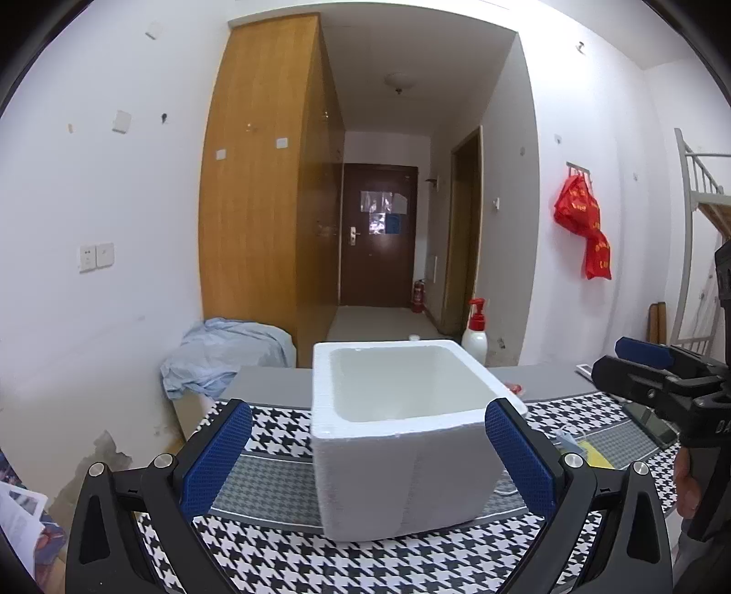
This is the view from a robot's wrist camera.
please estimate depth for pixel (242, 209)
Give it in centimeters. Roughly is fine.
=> about 130 centimeters
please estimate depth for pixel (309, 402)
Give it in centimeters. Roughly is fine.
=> about 49 centimeters
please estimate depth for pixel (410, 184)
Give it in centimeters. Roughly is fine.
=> about 359 centimeters
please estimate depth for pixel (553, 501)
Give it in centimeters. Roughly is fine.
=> about 5 centimeters
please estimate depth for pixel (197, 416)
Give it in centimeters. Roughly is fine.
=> about 105 centimeters
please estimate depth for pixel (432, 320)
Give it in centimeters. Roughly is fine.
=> about 340 centimeters
